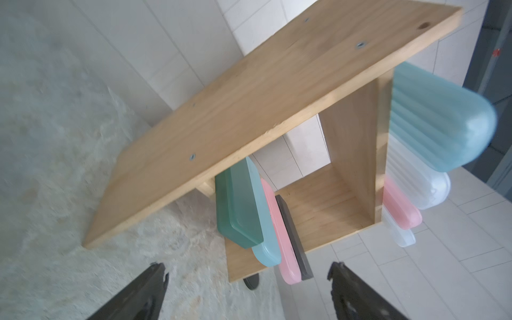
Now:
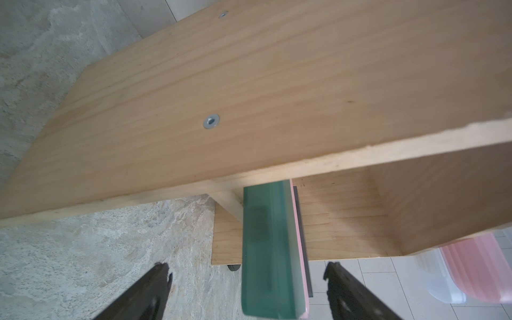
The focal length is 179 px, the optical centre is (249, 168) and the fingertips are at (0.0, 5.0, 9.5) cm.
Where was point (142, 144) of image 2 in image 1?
[163, 177]
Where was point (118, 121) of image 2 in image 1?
[148, 172]
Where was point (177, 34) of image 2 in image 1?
[171, 120]
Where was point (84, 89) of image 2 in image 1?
[123, 163]
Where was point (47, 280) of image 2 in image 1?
[116, 282]
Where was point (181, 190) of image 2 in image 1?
[183, 188]
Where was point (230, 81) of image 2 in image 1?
[198, 138]
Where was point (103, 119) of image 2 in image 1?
[140, 174]
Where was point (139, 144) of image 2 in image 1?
[161, 177]
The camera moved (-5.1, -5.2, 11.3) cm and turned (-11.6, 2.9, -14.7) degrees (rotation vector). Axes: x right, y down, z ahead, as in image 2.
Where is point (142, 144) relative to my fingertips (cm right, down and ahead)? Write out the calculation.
In image 1: (163, 177)
Lens distortion: small
Without the rotation = (163, 177) rotated by (11.6, -2.9, 14.7) degrees = (155, 116)
Shift in y = 116 - 144 = -28 px
Pixels from centre = 116 - 168 = -52 px
Depth = (focal length * move down - pixels from centre * move ahead) / shift = (179 * (-5.2) - (-52) * 11.3) / (-28) = (-930.8 - (-587.6)) / (-28) = -343.2 / (-28) = 12.3 cm
Right of the camera = (x - centre x) * depth / focal length = (142 - 249) * 12.3 / 179 = -7.4 cm
Down from the camera = (y - centre y) * depth / focal length = (144 - 168) * 12.3 / 179 = -1.6 cm
Offset = (right, down, depth) - fingertips = (-7.4, -1.6, 12.3) - (0.0, 5.0, 9.5) = (-7.4, -6.6, 2.8) cm
Would closing now pinch that exact spot? no
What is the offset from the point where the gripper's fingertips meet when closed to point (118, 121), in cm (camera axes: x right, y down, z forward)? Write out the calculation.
In image 1: (148, 172)
Lens distortion: small
Without the rotation = (148, 172) rotated by (11.6, -2.9, 14.7) degrees = (140, 106)
Shift in x = 140 - 118 = 22 px
Pixels from centre = 140 - 249 = -109 px
Depth = (focal length * move right - pixels from centre * move ahead) / shift = (179 * (-5.1) - (-109) * 11.3) / 22 = (-912.9 - (-1231.7)) / 22 = 318.8 / 22 = 14.5 cm
Right of the camera ≈ -10.6 cm
Down from the camera ≈ -3.5 cm
Offset = (right, down, depth) - fingertips = (-10.6, -3.5, 14.5) - (0.0, 5.0, 9.5) = (-10.6, -8.5, 5.0) cm
Would closing now pinch that exact spot? no
